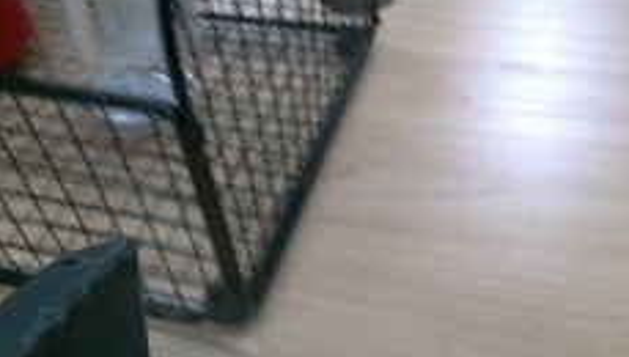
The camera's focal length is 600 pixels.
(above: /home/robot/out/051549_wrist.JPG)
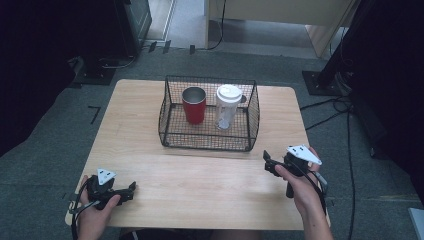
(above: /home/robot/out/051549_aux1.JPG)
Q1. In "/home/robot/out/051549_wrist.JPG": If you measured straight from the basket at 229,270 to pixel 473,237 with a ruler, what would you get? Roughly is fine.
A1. I'd say 10 cm.

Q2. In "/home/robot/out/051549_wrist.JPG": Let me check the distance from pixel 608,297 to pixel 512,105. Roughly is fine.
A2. The distance is about 12 cm.

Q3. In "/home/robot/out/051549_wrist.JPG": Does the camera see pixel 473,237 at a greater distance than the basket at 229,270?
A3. yep

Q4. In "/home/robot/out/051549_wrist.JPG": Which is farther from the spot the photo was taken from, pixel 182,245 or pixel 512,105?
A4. Pixel 512,105 lies farther out.

